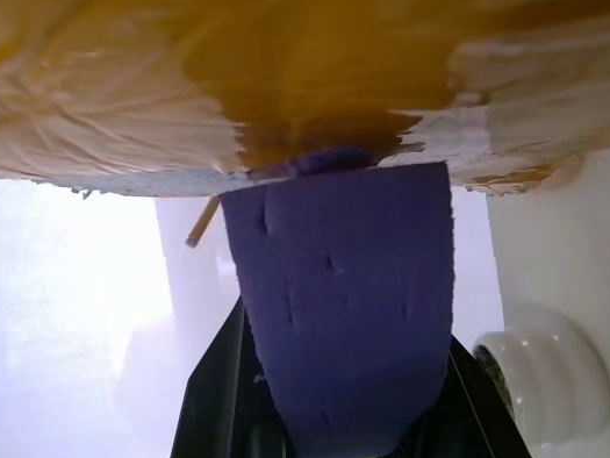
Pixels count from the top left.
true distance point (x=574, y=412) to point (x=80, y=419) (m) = 0.590
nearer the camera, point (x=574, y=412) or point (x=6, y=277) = point (x=574, y=412)
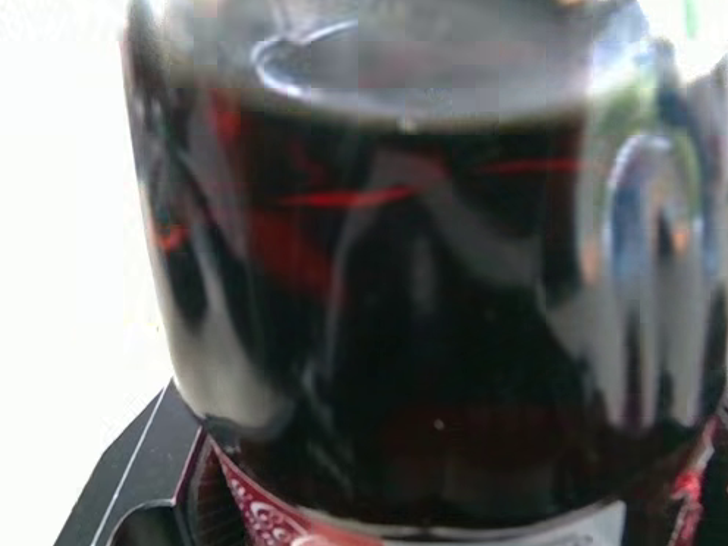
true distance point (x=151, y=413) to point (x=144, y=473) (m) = 0.009
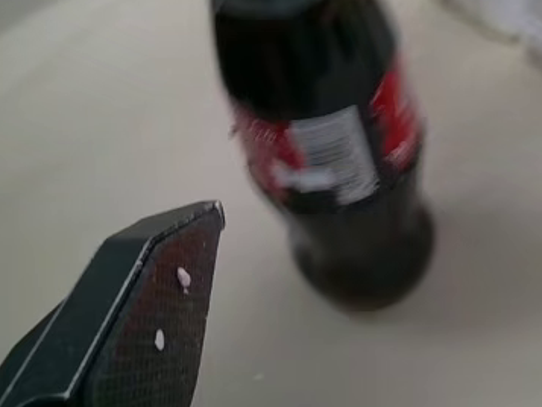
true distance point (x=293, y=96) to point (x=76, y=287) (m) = 0.087
